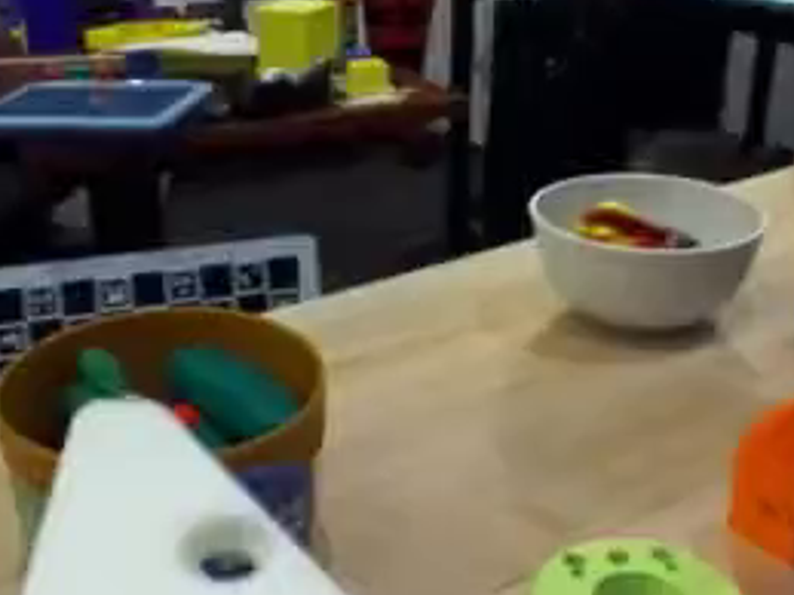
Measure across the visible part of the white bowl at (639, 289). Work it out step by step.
Actual span ≈ 12.7 cm
Edges: (537, 241), (748, 260)
Apparent span = sqrt((748 - 537)^2 + (260 - 241)^2) = 212 px
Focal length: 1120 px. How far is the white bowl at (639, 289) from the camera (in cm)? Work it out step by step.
Depth = focal length * actual span / apparent span = 1120 * 12.7 / 212 = 67.1 cm
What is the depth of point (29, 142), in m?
1.54
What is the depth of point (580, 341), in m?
0.72
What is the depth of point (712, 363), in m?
0.69
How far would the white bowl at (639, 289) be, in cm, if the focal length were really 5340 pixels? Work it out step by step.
Depth = focal length * actual span / apparent span = 5340 * 12.7 / 212 = 319.9 cm
